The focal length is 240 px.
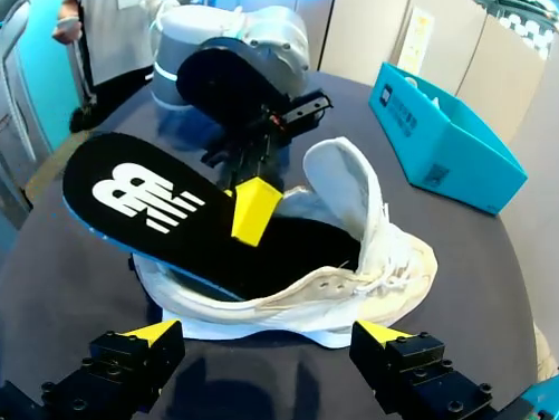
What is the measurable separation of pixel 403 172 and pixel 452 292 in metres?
0.234

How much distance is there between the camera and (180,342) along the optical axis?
0.102 meters

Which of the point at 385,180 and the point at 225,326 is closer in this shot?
the point at 225,326

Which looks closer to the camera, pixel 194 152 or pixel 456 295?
pixel 456 295

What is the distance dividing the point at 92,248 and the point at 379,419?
37.0 cm

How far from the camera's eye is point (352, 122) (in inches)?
19.21

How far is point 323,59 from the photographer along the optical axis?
62.73 inches

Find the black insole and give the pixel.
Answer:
(153, 216)

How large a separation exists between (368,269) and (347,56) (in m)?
2.019

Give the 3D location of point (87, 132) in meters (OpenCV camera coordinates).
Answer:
(-1.838, -0.836, 1.639)

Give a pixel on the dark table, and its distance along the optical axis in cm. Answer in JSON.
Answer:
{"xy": [264, 404], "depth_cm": 14.9}

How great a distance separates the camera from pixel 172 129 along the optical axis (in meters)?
0.384

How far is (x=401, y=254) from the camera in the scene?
164mm

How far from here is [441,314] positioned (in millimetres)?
223

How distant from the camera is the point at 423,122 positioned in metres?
0.340

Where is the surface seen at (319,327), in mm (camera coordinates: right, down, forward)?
(31, 86, 156)

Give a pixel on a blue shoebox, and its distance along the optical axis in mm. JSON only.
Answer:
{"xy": [441, 131], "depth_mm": 292}

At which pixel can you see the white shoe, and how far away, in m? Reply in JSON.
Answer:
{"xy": [369, 266], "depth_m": 0.131}

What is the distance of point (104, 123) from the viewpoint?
394 millimetres

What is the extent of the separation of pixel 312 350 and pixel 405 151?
1.270ft

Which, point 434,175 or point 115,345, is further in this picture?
point 434,175
